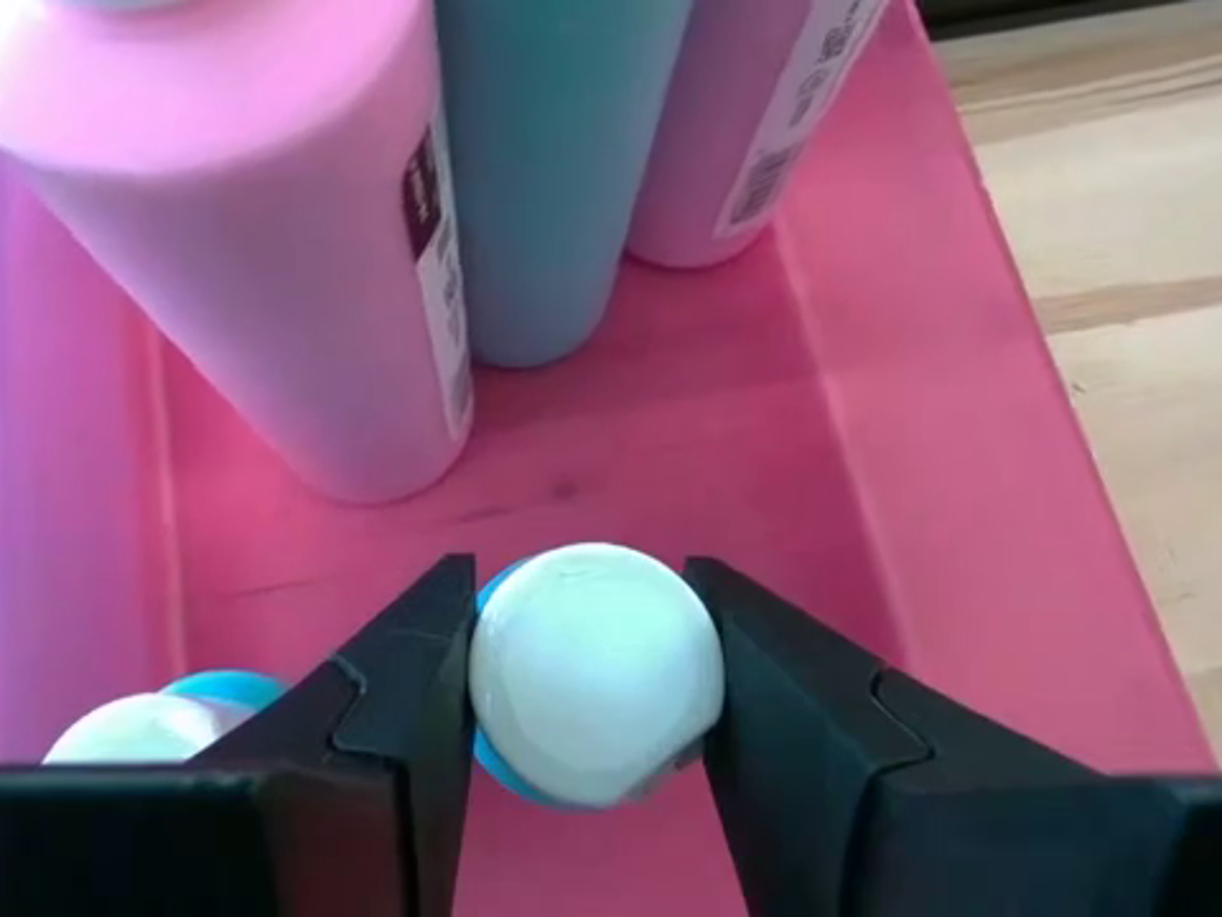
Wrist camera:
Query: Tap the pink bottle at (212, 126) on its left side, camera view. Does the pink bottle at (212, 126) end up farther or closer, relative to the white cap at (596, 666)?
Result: closer
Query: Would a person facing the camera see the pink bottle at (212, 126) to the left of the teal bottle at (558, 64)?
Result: no
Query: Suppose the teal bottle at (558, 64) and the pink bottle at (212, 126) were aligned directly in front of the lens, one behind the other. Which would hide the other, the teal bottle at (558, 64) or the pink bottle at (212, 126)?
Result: the pink bottle
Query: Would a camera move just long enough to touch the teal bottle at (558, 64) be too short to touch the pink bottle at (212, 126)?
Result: no
